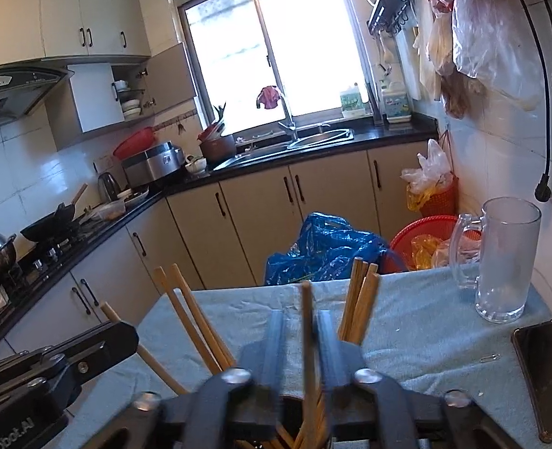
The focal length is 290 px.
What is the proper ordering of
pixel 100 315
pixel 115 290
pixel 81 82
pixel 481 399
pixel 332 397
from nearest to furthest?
pixel 332 397 → pixel 481 399 → pixel 100 315 → pixel 115 290 → pixel 81 82

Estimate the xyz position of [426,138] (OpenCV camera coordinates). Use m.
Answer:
(0.661, -0.391, 1.145)

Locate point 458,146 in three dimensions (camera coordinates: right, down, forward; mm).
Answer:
(656, -296, 895)

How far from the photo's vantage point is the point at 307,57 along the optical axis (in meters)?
1.678

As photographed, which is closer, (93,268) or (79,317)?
(79,317)

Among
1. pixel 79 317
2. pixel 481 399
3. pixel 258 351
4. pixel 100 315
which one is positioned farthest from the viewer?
pixel 100 315

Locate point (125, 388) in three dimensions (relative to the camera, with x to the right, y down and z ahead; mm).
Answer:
(-245, 252, 367)

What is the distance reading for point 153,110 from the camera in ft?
6.278

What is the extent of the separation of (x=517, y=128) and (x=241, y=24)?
1860 mm

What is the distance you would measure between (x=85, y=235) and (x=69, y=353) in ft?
4.299

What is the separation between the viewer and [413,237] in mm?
797

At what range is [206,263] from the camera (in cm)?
171.3

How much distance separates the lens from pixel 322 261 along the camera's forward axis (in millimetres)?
838

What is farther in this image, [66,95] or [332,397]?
[66,95]

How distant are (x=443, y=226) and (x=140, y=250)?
4.231 ft

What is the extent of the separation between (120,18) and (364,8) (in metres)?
1.568

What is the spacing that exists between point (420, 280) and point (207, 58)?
2039 mm

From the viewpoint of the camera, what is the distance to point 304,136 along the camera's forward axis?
174.4 cm

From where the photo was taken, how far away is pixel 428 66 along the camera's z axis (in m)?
0.759

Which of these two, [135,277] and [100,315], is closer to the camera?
[100,315]

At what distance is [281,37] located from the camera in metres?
1.653

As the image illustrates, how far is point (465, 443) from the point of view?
0.133 ft

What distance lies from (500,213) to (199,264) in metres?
1.640
